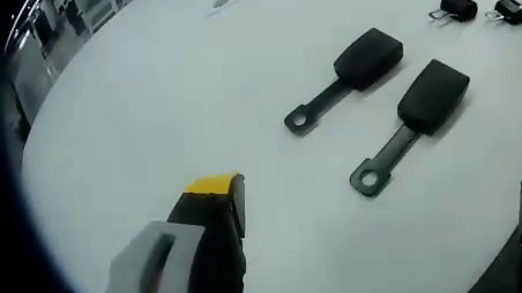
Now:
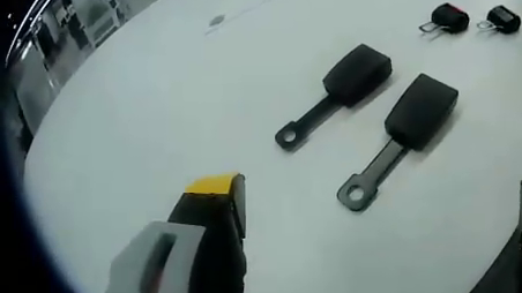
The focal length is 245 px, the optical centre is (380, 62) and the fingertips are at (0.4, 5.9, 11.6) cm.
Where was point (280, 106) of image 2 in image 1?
[288, 90]
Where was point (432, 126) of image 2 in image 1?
[444, 111]
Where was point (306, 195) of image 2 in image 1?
[317, 180]
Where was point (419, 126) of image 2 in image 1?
[431, 111]
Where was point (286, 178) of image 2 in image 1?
[296, 162]
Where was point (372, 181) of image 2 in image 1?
[385, 166]
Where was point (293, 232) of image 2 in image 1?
[304, 218]
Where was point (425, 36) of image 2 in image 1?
[435, 22]
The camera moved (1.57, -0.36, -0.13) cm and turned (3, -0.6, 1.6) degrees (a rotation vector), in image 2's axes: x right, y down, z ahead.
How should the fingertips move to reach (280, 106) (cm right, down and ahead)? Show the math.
Match in image 1: (288, 90)
Lens distortion: too large to triangulate
Depth ≈ 25.7 cm
Right of the camera ≈ -11.3 cm
Down from the camera ≈ 5.0 cm
Offset = (right, down, depth) - fingertips = (-11.3, 5.0, 25.7) - (0.4, 5.9, 11.6) = (-11.7, -0.9, 14.1) cm
Between the fingers? no
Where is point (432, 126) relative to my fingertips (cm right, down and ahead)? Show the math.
Match in image 1: (444, 111)
Lens distortion: small
Corrected for the turn = (444, 111) rotated by (-3, 0.6, -1.6) degrees = (449, 123)
Parallax in x = 449 - 432 = 17 px
Pixels from centre = 449 - 380 = 69 px
Depth = (focal length · move right - pixels from centre · move ahead) / parallax = (245 · 1.57 - 69 · (-0.13)) / 17 = (384.65 - (-8.97)) / 17 = 393.62 / 17 = 23.2 cm
Right of the camera ≈ 5.2 cm
Down from the camera ≈ 6.3 cm
Offset = (right, down, depth) - fingertips = (5.2, 6.3, 23.2) - (0.4, 5.9, 11.6) = (4.8, 0.4, 11.6) cm
Between the fingers? no
